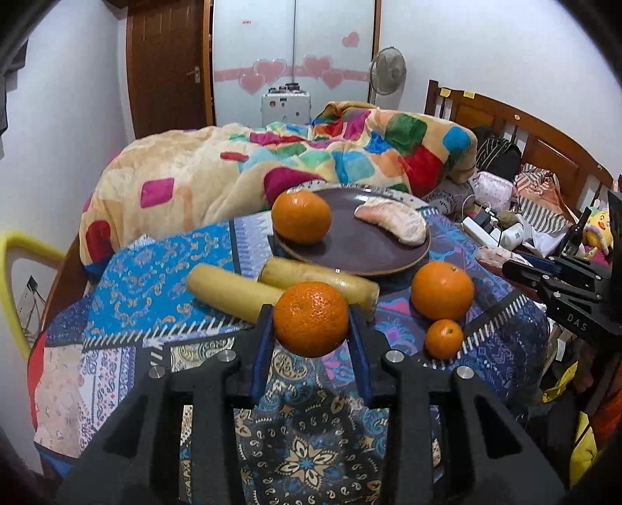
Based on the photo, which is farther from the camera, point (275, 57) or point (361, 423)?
point (275, 57)

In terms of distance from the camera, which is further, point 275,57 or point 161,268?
point 275,57

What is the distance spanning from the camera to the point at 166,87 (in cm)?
168.4

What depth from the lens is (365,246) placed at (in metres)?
0.275

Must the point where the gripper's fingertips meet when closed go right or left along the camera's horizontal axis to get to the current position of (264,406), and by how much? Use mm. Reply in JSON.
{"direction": "left", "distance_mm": 33}

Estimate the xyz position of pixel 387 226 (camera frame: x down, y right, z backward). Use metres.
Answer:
(-0.030, 0.094, -0.287)

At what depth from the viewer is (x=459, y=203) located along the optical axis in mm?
694

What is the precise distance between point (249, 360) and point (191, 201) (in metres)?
0.477

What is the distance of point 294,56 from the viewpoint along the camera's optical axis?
59.68 inches

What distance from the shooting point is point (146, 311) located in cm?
20.0

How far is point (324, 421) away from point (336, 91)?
2.307 m

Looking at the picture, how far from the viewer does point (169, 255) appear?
26.7cm

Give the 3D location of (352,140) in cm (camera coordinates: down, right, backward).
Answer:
(-43.1, 15.7, -85.9)

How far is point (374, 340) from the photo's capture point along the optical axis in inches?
3.46

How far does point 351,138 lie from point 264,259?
779 mm

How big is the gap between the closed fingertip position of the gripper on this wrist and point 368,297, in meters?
0.069

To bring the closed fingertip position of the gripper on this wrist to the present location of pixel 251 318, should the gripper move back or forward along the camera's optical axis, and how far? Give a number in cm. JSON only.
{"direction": "forward", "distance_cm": 5.6}

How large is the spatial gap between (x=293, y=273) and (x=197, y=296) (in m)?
0.094

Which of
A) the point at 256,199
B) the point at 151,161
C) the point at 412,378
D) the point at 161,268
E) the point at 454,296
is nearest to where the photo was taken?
the point at 412,378

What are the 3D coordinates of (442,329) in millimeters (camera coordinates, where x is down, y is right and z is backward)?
(63, 103, -162)

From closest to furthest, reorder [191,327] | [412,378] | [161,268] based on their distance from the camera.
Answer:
[412,378] → [191,327] → [161,268]

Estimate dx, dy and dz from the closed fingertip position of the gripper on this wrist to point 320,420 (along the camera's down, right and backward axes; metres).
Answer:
(0.082, 0.006, -0.003)

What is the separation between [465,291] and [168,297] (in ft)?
0.940

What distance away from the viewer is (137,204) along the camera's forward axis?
451mm

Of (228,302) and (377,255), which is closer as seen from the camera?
(228,302)

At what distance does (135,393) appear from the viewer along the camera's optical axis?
2.00 inches

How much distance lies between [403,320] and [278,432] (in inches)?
5.62
